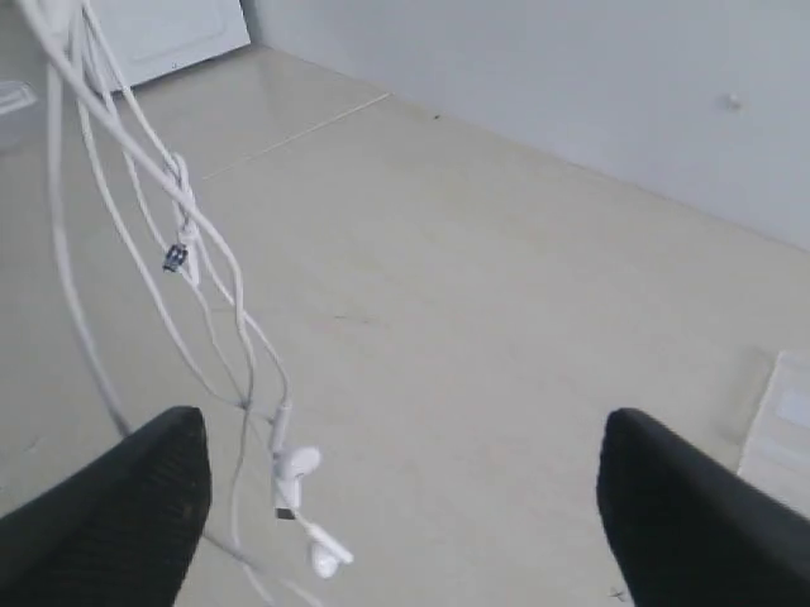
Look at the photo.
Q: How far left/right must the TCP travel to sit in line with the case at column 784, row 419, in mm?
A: 273 millimetres right.
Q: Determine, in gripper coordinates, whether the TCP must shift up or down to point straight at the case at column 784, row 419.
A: Down.
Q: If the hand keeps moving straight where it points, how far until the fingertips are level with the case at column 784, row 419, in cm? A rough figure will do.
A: ~28 centimetres.
